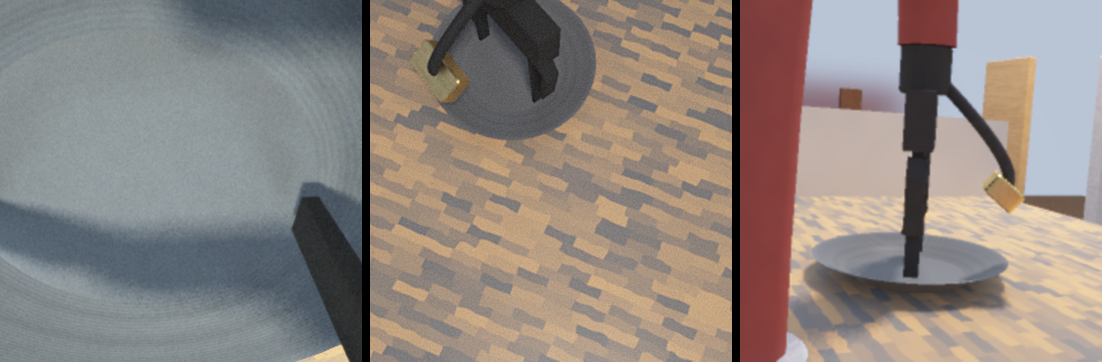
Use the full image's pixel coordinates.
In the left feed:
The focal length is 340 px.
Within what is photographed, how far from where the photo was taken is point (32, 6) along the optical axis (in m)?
0.07

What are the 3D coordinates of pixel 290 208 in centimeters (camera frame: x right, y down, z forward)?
(3.9, 1.0, 12.4)

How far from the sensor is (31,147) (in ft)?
0.33

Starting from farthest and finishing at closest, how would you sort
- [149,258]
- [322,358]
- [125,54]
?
[322,358], [149,258], [125,54]

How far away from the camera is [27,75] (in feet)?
0.28

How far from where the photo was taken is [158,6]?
0.246 feet

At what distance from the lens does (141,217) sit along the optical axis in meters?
0.12

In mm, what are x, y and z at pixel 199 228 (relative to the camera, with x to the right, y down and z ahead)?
(7, 18, 128)

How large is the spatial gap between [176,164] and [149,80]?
0.03 m

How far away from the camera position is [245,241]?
13.4 centimetres

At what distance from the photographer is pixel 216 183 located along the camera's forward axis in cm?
11.4

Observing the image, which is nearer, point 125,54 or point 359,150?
point 125,54

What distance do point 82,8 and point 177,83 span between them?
0.03 meters

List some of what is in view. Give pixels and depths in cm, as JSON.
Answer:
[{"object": "plate", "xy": [150, 150], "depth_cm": 10.3}]

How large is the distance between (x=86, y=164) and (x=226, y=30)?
0.06m

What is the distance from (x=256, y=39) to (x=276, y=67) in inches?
0.41

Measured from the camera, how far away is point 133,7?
0.07 meters
